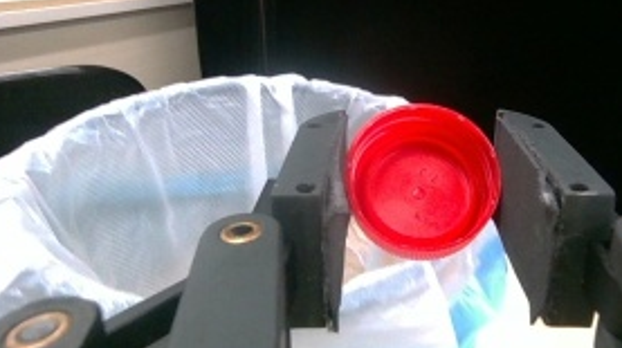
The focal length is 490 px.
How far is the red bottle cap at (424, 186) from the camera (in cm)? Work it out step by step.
Physical span ~ 3.0 cm
Endpoints: (424, 104), (424, 259)
Span in pixels = 259 - 104 = 155 px
Depth = focal length * physical span / span in pixels = 490 * 3.0 / 155 = 9.5 cm
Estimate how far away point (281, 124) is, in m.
0.367
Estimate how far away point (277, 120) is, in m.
0.366
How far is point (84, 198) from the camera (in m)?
0.285
